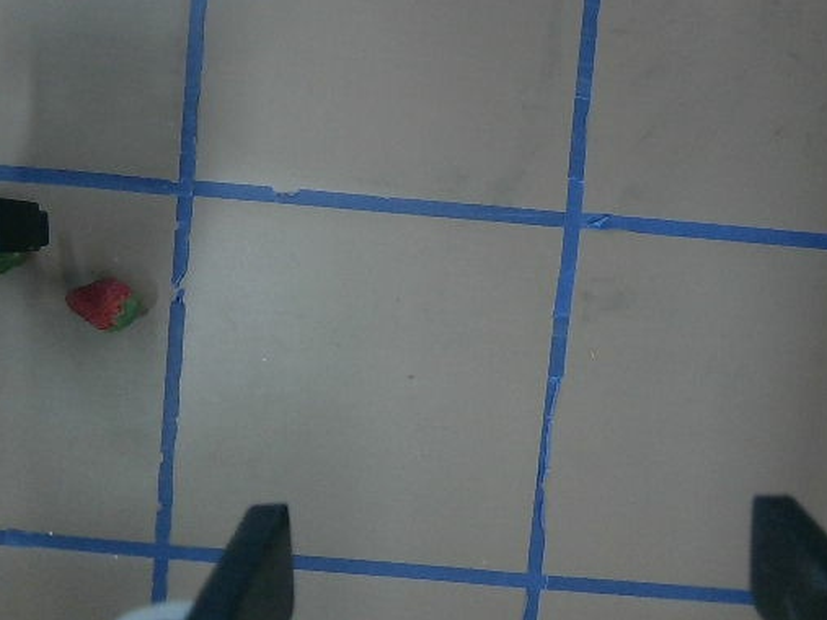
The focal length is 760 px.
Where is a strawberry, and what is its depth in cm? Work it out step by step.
Location: (106, 301)
Opposite edges: (88, 285), (126, 323)
Apparent size = sqrt((126 - 88)^2 + (323 - 285)^2) = 54 px
Real size: about 3.2 cm
Distance from the camera = focal length * real size / apparent size = 760 * 3.2 / 54 = 45.0 cm
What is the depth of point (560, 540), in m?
0.493
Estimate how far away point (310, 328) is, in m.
0.480
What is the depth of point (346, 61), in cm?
46.6
